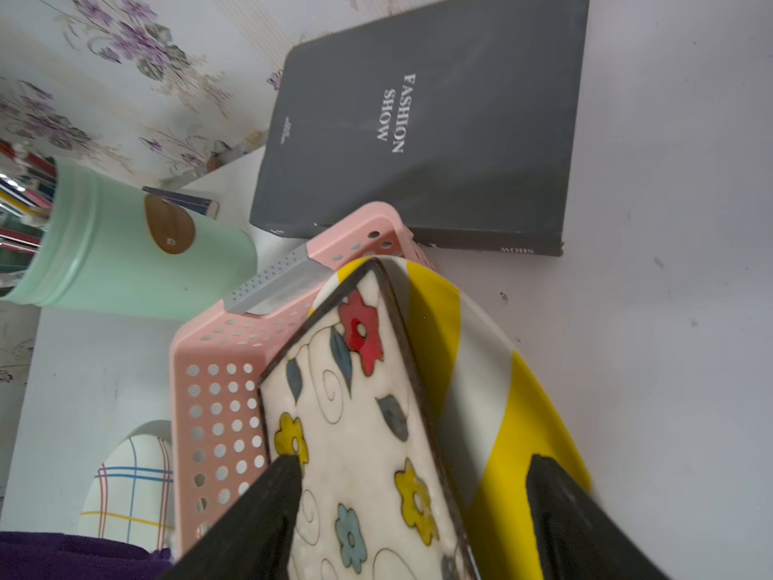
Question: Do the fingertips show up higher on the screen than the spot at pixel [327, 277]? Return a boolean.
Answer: false

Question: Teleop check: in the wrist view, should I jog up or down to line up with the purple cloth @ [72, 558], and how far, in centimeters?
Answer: down 14.8

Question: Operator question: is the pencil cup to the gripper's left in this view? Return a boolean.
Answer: true

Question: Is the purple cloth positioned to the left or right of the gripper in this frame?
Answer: left

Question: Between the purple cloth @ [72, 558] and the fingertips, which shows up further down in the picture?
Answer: the purple cloth @ [72, 558]

